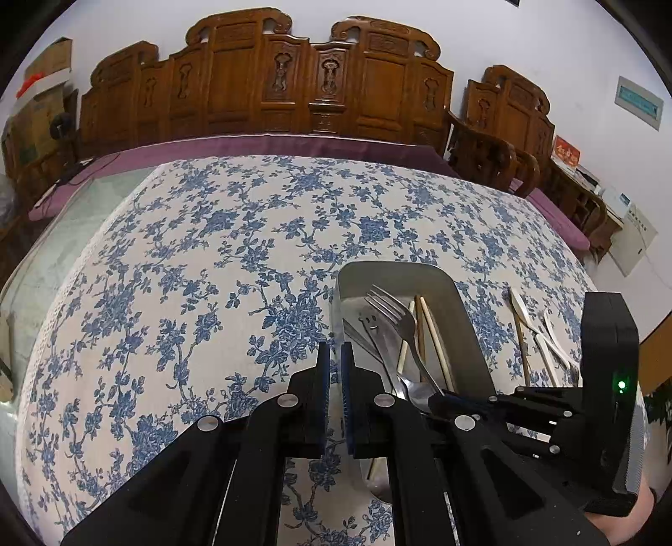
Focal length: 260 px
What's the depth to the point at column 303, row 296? It's 28 centimetres away.
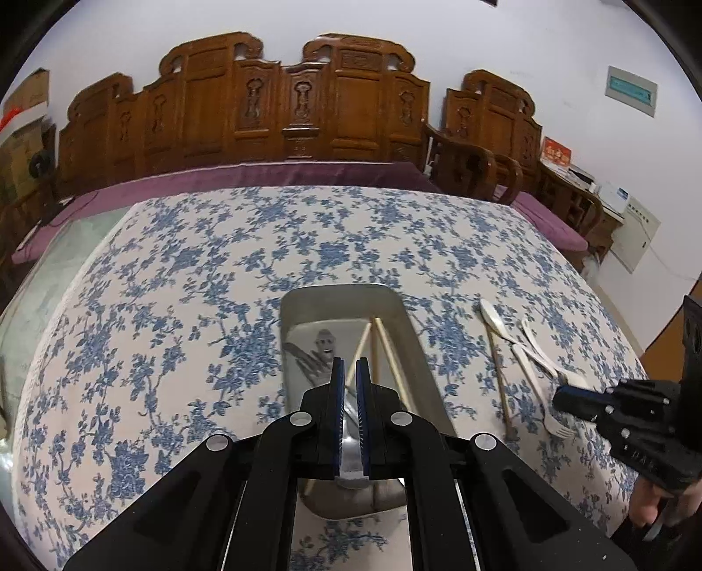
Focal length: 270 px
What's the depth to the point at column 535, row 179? It's 125 centimetres away.
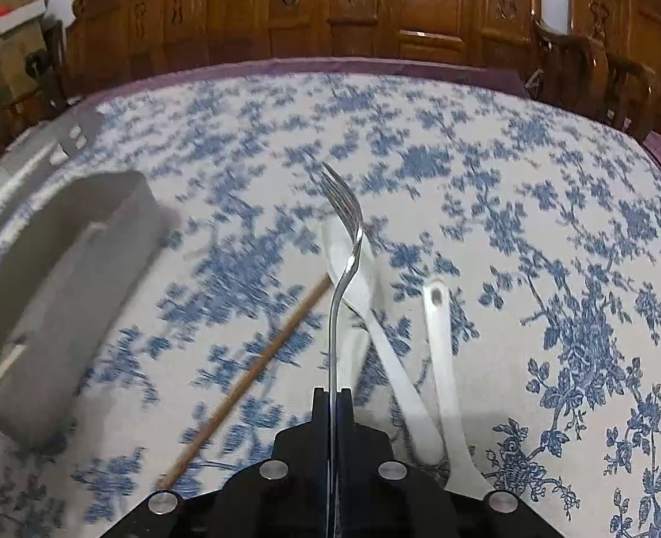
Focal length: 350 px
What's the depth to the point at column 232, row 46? It's 111 centimetres away.
